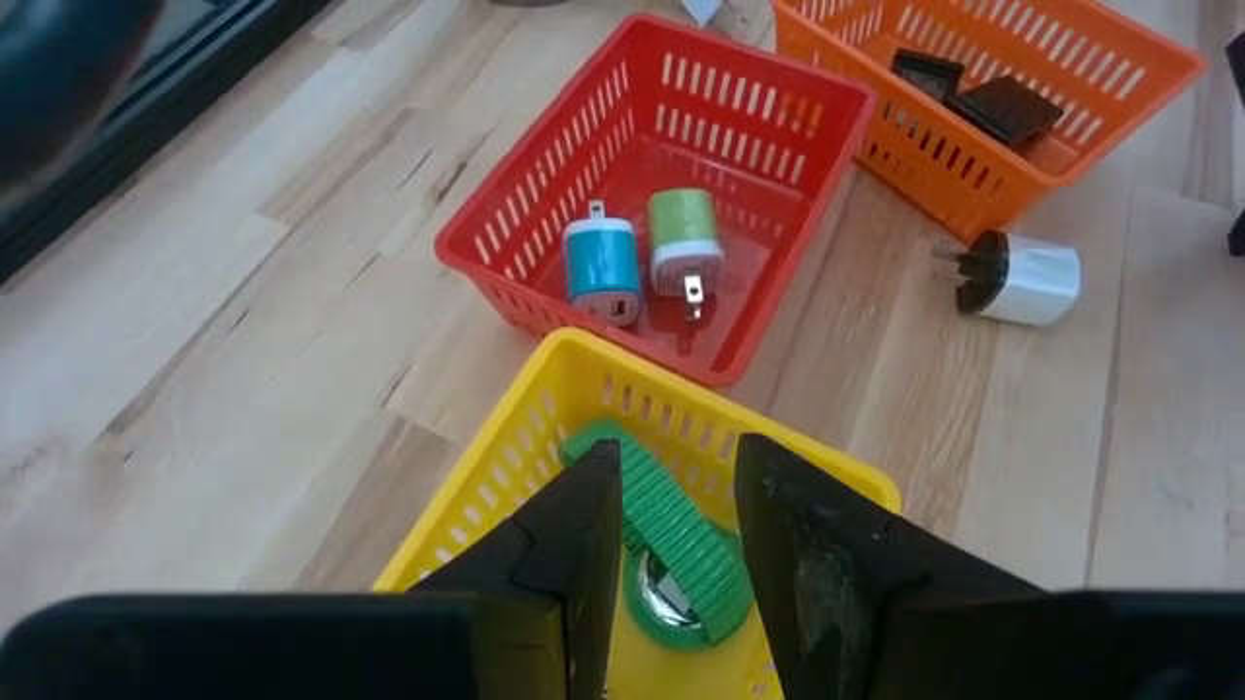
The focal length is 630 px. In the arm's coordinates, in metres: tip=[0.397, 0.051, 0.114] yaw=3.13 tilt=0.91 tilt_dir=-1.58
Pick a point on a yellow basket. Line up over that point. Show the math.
Yellow basket: at (510, 467)
Going straight down, the gripper lands at: (663, 598)
Gap right in the picture ≈ -0.047 m
Gap up in the picture ≈ 0.033 m
Picture right, in the arm's axes = (cos(yaw), sin(yaw)) = (cos(3.13), sin(3.13)) = (-1.000, 0.012)
Picture up, in the arm's axes = (-sin(yaw), cos(yaw)) = (-0.012, -1.000)
Move = gap right · picture right + gap up · picture up = -0.047 · (-1.000, 0.012) + 0.033 · (-0.012, -1.000) = (0.047, -0.034) m
Goal = tip + move = (0.397, 0.051) + (0.047, -0.034) = (0.444, 0.017) m
Length of the move = √(0.047² + (-0.034)²) = 0.058 m
Lined up already (within 0.02 m)? 0.058 ≥ 0.02, so no
